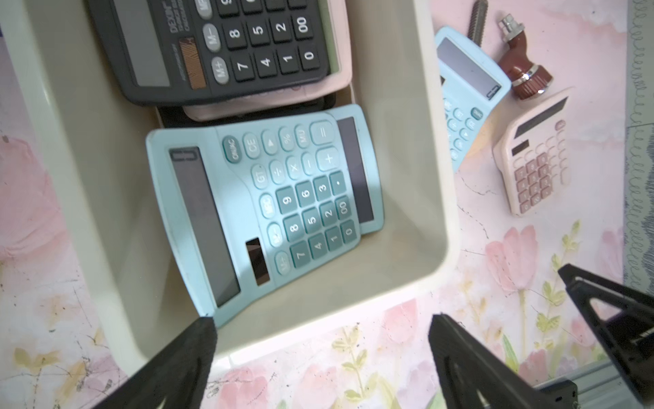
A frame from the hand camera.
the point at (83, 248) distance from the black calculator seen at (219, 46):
5.5 in
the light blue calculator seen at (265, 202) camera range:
6.7 in
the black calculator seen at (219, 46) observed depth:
6.3 in
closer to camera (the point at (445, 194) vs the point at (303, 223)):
the point at (445, 194)
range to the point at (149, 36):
5.8 in
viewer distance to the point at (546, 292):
15.0 in
